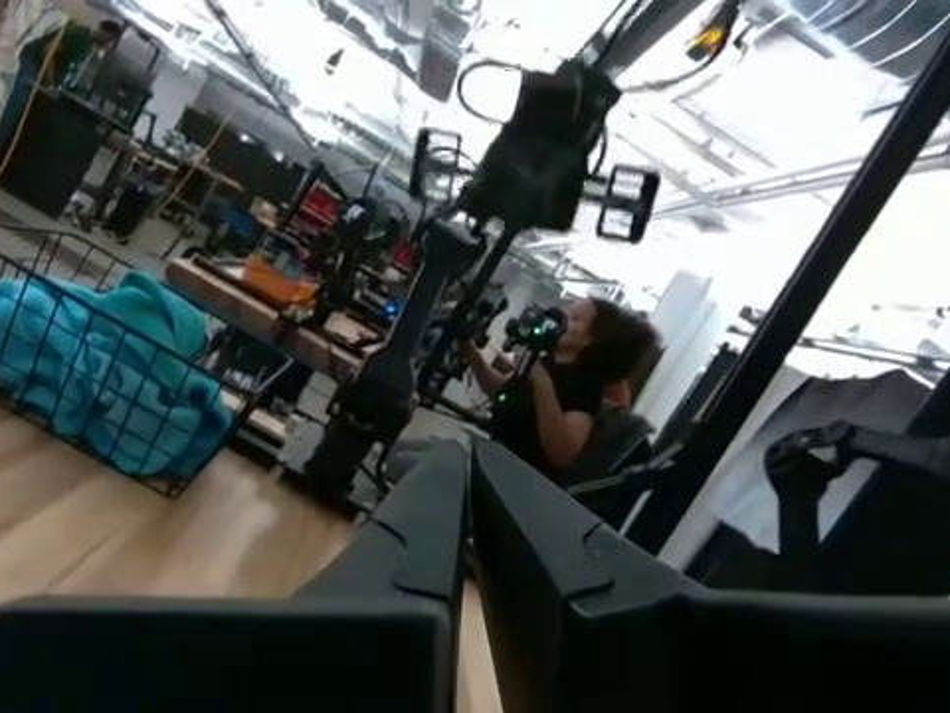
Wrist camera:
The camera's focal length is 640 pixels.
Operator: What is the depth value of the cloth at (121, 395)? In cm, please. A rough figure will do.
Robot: 53
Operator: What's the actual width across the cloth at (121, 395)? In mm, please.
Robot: 153
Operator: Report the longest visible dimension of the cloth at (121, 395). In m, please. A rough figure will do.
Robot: 0.23
